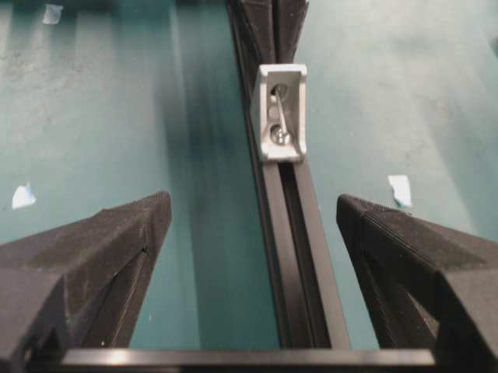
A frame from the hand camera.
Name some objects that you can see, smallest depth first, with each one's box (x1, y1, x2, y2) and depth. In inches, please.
metal screw: [271, 86, 292, 146], 8.1 in
silver metal bracket: [251, 64, 307, 162], 8.2 in
white paper scrap: [12, 182, 37, 210], 8.6 in
white paper scrap: [388, 175, 412, 207], 9.9 in
white paper scrap: [43, 4, 63, 25], 11.3 in

